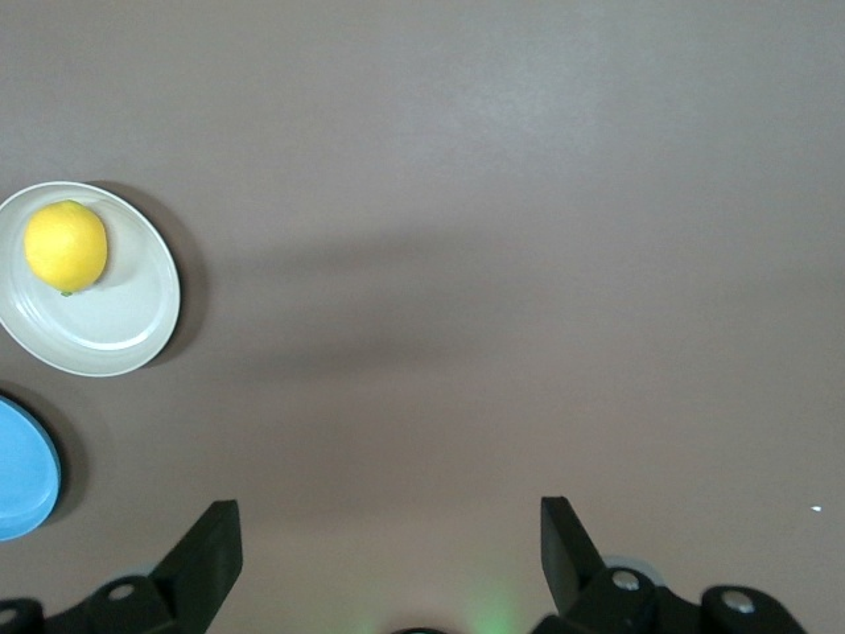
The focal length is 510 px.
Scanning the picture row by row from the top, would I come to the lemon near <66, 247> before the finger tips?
Yes.
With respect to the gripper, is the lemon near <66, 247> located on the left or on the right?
Left!
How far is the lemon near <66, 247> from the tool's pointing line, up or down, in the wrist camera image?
3.5 inches up.
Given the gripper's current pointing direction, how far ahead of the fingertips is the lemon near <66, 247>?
12.1 inches in the pointing direction.
